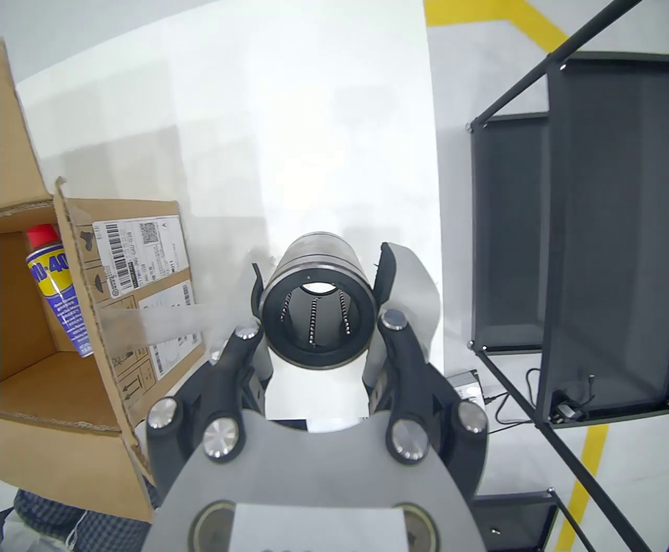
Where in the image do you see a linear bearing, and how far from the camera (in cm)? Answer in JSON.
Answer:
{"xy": [319, 299], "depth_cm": 15.2}

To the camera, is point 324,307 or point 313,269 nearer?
point 313,269

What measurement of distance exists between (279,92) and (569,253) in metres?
0.63

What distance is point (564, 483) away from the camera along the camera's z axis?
984mm

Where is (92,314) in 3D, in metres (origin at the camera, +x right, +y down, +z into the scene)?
(-0.202, 0.042, 0.205)

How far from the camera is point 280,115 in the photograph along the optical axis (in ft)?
1.00

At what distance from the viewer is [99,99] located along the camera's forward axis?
1.059 feet

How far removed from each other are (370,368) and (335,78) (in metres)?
0.33

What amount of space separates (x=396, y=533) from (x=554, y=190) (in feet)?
2.19

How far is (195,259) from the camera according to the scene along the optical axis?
1.167ft

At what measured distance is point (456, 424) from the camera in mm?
64

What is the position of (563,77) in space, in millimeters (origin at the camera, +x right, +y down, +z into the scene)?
(478, -381, 443)

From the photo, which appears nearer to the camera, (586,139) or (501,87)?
(586,139)

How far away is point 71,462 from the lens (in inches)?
9.64

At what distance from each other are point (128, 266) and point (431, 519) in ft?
1.02

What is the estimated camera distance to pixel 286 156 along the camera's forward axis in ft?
1.03

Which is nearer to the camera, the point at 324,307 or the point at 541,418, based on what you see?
the point at 324,307

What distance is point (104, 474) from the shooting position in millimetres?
242
